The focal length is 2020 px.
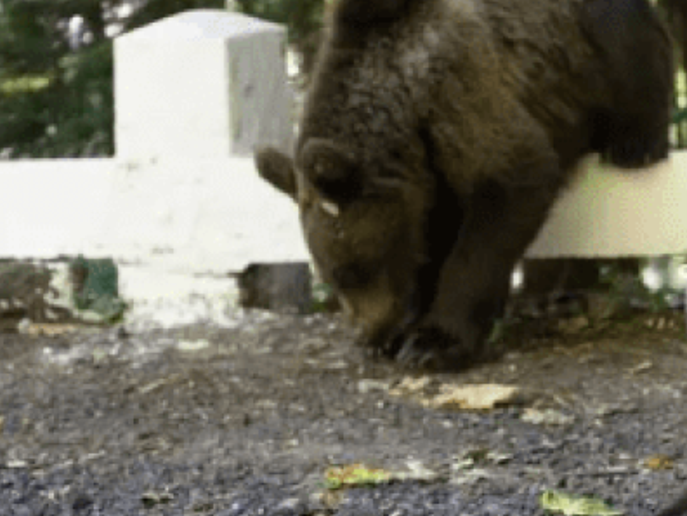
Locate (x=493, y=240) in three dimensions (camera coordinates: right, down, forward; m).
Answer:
(0.57, -0.07, 7.63)

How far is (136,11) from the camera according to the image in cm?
1186

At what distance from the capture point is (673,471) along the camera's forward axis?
567cm

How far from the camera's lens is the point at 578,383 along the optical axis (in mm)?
7110

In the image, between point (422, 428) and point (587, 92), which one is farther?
point (587, 92)

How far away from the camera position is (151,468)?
20.0 ft

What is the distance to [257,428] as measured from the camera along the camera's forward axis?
6.66 metres

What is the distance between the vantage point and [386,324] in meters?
7.63

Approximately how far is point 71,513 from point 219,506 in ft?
1.31

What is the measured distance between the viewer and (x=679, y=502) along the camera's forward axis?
4.44m

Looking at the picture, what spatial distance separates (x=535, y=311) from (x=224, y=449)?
8.45 feet

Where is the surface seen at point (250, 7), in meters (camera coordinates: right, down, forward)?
(-0.53, -1.43, 11.62)

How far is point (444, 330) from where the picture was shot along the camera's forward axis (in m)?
7.50

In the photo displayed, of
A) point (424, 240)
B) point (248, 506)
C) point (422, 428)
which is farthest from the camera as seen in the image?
point (424, 240)

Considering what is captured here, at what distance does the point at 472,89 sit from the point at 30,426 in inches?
82.8

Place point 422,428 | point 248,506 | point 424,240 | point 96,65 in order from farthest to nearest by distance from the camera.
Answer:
point 96,65 → point 424,240 → point 422,428 → point 248,506

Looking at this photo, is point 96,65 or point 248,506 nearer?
point 248,506

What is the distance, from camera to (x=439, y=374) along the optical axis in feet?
24.3

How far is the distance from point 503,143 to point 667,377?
3.79 feet

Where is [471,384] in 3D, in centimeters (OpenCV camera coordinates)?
(45, 45, 719)

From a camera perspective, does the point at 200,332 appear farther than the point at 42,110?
No

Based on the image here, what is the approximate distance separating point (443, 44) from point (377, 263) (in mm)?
879

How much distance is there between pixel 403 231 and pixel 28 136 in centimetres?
510
